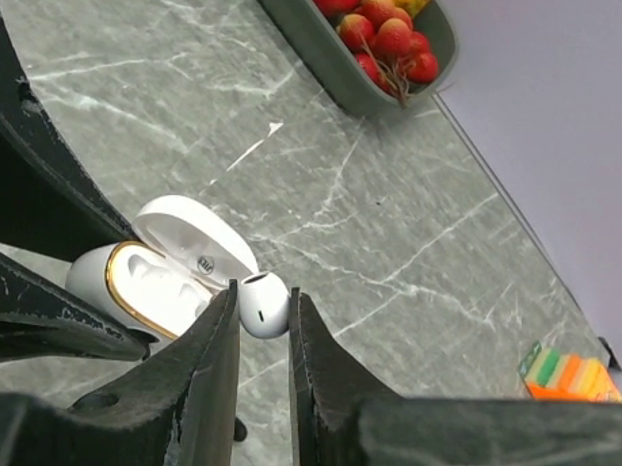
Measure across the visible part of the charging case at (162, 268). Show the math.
Actual size ≈ 4.5 cm
Opposite edges: (110, 313), (221, 220)
Apparent size = sqrt((221 - 110)^2 + (313 - 220)^2) = 145 px
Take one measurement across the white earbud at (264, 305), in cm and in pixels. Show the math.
Actual size ≈ 1.8 cm
Opposite edges: (264, 272), (264, 337)
Apparent size = 337 - 272 = 65 px
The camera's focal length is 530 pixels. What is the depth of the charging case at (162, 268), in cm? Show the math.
Depth = focal length * actual size / apparent size = 530 * 4.5 / 145 = 16.4 cm
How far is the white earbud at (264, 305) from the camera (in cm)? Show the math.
Depth = focal length * actual size / apparent size = 530 * 1.8 / 65 = 14.7 cm
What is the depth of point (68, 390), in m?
0.349
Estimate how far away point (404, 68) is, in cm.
61.8
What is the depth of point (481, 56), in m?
0.721
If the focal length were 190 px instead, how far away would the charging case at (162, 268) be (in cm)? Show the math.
Depth = focal length * actual size / apparent size = 190 * 4.5 / 145 = 5.9 cm
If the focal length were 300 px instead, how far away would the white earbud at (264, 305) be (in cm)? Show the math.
Depth = focal length * actual size / apparent size = 300 * 1.8 / 65 = 8.3 cm
